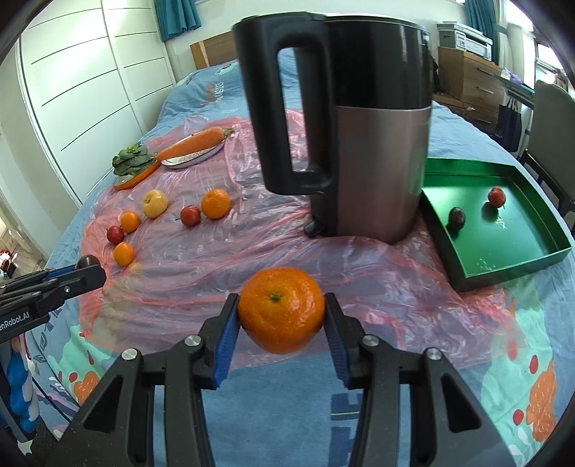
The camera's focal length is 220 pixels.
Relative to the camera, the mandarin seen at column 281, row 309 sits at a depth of 9.3 cm.
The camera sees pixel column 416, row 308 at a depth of 16.8 cm.
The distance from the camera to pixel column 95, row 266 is 12.4 cm.
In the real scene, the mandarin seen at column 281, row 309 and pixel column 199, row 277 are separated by 17.7 cm, point to point.
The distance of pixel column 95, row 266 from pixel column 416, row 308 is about 27.3 cm.
